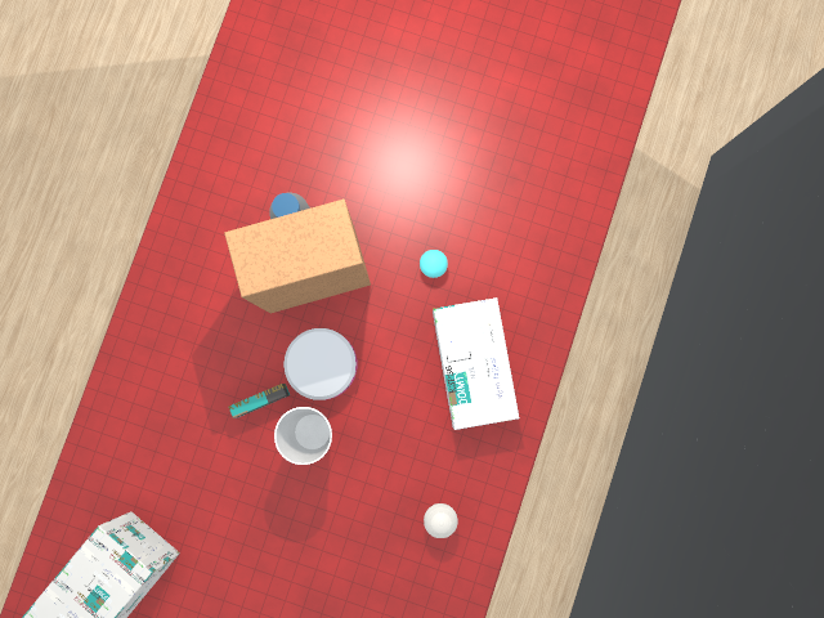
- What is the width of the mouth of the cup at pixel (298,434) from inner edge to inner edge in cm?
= 6
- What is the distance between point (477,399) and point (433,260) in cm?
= 17
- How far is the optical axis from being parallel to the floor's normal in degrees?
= 6
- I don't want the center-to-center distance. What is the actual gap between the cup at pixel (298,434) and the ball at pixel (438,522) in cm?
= 14
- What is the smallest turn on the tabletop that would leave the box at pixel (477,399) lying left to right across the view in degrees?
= 80
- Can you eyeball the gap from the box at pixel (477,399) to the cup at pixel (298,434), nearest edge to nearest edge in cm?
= 14
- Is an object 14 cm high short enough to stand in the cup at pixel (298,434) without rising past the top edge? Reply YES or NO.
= NO
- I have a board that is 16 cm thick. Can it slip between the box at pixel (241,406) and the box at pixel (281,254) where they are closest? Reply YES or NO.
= NO
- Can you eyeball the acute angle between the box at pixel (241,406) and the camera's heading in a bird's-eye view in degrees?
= 66
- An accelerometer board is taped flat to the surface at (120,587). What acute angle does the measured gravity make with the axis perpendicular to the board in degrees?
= 0
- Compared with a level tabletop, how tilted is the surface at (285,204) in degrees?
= 0
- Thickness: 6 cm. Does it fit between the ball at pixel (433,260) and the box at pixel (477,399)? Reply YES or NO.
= NO
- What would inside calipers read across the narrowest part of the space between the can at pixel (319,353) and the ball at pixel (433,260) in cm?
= 12
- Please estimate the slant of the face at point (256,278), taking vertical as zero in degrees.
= 90
